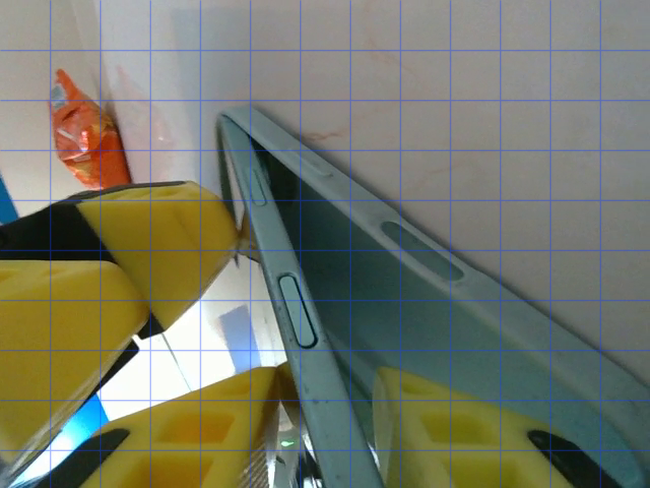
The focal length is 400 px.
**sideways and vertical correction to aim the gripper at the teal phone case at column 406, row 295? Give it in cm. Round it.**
2 right and 1 up

